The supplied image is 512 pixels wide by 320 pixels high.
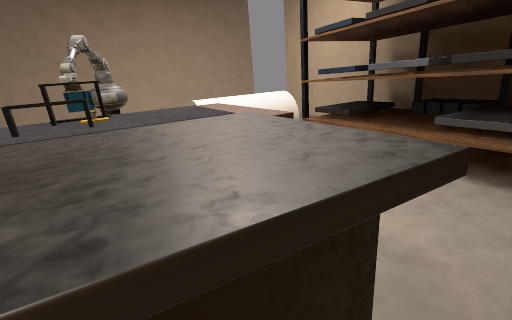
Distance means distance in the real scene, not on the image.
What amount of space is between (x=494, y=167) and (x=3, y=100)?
32.407 feet

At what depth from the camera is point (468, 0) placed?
7.032 feet

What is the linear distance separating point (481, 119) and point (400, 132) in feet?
2.205

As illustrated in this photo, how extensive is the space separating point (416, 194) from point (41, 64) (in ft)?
29.505

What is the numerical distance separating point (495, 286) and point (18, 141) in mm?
2256

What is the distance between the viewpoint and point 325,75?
6.253 metres

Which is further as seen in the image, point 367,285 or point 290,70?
point 290,70

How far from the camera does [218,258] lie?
266 millimetres

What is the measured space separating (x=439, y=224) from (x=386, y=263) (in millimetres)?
631

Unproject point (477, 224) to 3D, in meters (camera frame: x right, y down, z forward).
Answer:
(1.506, 0.439, 1.722)

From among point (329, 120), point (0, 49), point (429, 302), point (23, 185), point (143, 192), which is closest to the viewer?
point (143, 192)

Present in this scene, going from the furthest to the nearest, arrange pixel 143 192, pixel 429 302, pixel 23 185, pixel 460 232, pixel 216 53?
pixel 216 53
pixel 460 232
pixel 429 302
pixel 23 185
pixel 143 192

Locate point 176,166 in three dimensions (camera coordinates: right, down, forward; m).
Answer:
(-0.158, 0.013, 0.505)

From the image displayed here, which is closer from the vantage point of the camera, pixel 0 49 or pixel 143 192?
pixel 143 192

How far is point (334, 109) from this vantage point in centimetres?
391.5

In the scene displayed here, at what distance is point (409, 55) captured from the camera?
14.481 ft

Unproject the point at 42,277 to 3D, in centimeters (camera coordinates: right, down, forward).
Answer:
(-18.9, 10.4, 22.5)

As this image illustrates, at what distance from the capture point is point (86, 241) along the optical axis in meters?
0.274

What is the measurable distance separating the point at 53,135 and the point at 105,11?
7897 mm

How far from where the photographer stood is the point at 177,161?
1.764 ft

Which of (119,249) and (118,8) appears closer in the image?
(119,249)

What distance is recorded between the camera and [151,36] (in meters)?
7.708

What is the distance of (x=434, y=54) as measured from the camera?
4073 mm
